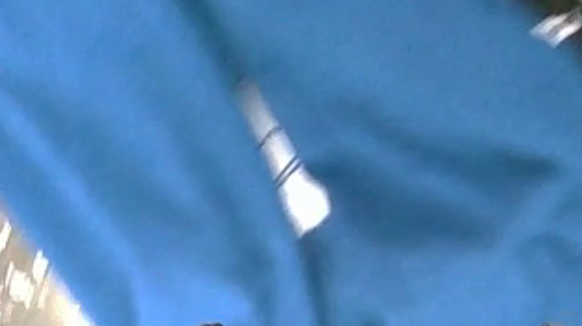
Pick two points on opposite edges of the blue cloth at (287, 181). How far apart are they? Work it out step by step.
True span ~ 18.3 cm
Edges: (83, 304), (530, 36)
Span in pixels = sqrt((530 - 83)**2 + (304 - 36)**2) = 521 px
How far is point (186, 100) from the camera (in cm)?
23.3
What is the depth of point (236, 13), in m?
0.222
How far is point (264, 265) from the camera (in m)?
0.247
